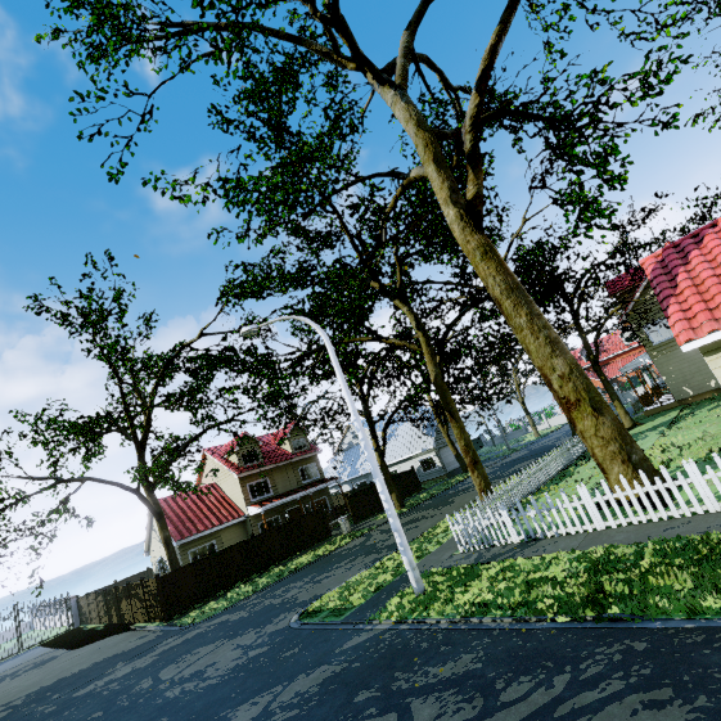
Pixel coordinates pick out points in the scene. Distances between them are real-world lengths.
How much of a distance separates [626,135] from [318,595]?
20.6 meters

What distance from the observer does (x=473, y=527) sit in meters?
12.6

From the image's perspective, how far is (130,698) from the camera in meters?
11.3

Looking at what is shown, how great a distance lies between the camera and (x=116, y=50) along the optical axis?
1729cm

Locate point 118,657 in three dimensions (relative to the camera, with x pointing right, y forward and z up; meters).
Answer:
(-9.99, 16.86, -12.25)

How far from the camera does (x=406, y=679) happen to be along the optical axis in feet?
23.0

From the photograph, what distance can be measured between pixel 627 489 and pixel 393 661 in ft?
21.4

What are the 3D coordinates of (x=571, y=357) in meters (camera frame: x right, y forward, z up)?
(6.01, 11.90, 0.07)

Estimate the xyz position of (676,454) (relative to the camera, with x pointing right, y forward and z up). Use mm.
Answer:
(11163, 14863, -3317)

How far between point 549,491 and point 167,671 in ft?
47.5

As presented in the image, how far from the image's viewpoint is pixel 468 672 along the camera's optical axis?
257 inches

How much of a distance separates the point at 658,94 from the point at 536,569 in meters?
17.0

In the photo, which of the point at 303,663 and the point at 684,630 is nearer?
the point at 684,630

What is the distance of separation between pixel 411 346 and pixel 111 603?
1040 inches

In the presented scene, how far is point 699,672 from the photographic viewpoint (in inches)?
191

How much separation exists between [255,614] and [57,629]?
118 ft

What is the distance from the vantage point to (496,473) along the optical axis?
29.9 m

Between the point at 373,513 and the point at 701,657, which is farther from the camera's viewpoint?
the point at 373,513

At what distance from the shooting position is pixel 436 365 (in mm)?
21466

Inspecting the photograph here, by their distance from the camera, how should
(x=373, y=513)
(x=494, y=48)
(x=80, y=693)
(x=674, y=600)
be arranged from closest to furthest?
(x=674, y=600) < (x=494, y=48) < (x=80, y=693) < (x=373, y=513)

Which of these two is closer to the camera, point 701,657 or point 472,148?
point 701,657

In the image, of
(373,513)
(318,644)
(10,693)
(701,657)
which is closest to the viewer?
(701,657)

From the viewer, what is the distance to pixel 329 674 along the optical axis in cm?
826
